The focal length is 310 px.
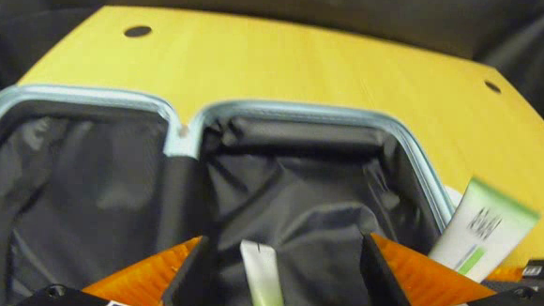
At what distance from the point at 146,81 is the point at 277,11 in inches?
14.04

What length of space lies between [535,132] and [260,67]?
0.64 meters

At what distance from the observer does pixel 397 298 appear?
85mm

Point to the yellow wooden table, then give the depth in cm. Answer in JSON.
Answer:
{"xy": [302, 60], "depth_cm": 50.2}

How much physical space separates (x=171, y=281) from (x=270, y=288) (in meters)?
0.13

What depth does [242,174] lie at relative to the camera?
285 mm

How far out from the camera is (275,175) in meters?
0.29

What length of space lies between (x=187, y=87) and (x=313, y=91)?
18.7 cm

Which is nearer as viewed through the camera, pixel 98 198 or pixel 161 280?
pixel 161 280

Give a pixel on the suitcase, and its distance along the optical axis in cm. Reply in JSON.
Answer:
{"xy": [53, 96], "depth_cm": 24.2}

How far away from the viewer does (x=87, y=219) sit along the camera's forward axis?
198 millimetres

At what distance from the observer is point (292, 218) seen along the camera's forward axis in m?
0.26

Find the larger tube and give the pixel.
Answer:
(485, 229)

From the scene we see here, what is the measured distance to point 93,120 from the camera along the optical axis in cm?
26.1

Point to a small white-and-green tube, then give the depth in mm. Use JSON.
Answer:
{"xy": [269, 299], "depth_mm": 199}

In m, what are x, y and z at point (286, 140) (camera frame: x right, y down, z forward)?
(0.014, -0.014, 0.291)

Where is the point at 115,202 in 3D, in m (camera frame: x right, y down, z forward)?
(-0.125, 0.047, 0.215)

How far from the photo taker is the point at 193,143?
235mm

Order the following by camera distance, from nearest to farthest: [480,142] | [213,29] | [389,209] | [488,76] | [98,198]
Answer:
1. [98,198]
2. [389,209]
3. [480,142]
4. [213,29]
5. [488,76]

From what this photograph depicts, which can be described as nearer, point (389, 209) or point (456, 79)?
point (389, 209)

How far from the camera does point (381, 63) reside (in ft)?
1.82
